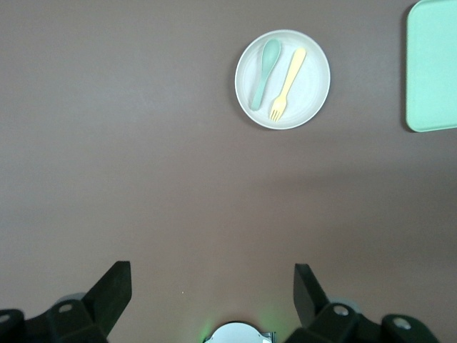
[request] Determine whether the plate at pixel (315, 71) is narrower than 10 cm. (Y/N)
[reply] N
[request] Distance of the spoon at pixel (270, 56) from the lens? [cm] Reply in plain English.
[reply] Roughly 57.3 cm from the viewpoint.
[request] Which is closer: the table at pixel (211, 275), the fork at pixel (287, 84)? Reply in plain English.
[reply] the fork
